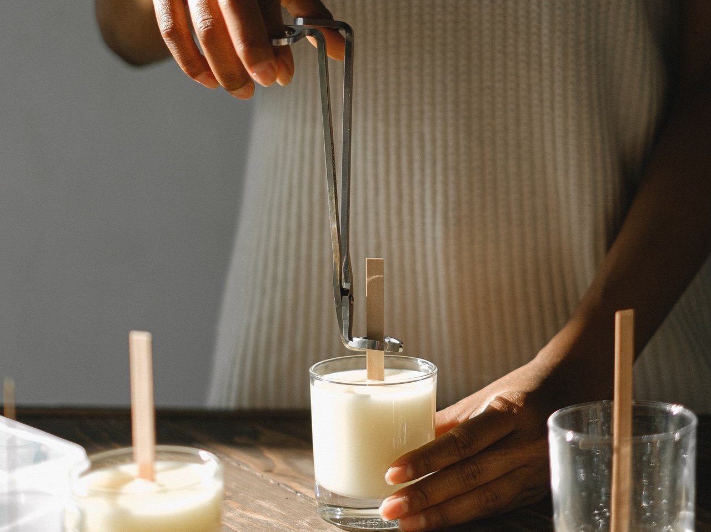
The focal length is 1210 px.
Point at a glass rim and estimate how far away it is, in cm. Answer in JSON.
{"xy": [635, 403], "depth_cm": 62.6}
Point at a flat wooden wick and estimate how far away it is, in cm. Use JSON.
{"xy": [143, 403], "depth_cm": 56.0}
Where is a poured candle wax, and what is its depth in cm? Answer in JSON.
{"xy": [150, 500], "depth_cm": 57.0}
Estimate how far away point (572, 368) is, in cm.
76.2
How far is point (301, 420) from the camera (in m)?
0.875
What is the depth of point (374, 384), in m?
0.670
